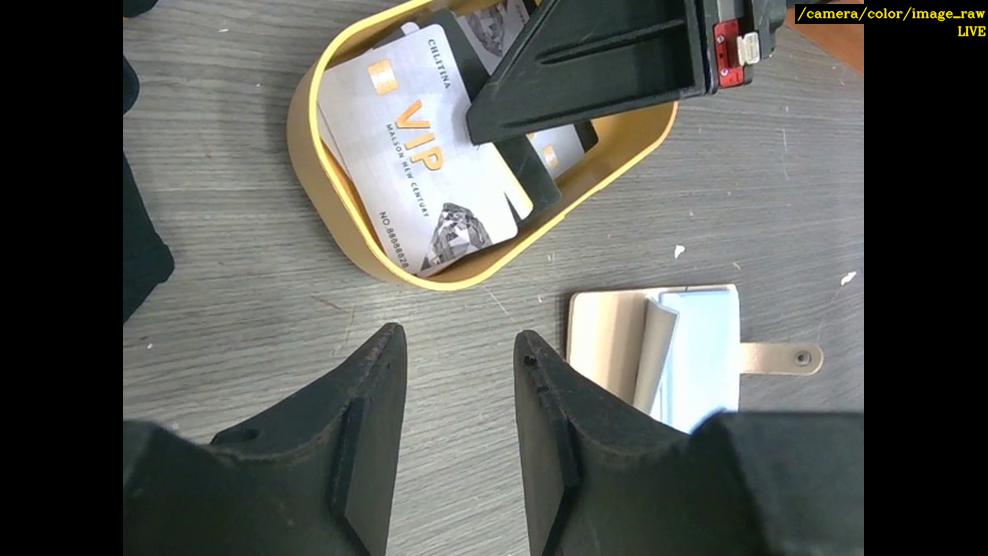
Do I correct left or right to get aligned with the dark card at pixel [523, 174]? right
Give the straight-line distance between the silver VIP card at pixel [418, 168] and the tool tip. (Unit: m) 0.073 m
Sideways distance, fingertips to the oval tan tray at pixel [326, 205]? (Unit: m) 0.047 m left
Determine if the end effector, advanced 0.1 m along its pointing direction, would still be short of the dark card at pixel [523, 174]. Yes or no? no
